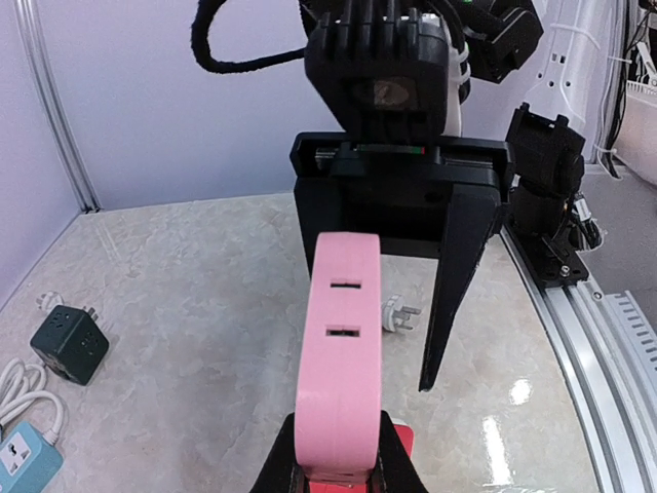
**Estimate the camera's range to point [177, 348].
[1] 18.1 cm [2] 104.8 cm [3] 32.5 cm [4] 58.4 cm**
3

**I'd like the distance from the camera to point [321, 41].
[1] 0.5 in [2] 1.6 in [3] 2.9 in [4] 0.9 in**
3

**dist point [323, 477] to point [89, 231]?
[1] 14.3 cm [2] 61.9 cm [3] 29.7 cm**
2

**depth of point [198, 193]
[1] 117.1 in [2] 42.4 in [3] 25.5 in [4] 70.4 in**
3

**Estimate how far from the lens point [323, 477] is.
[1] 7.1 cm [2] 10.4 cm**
1

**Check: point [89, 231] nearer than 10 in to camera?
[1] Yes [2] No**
2

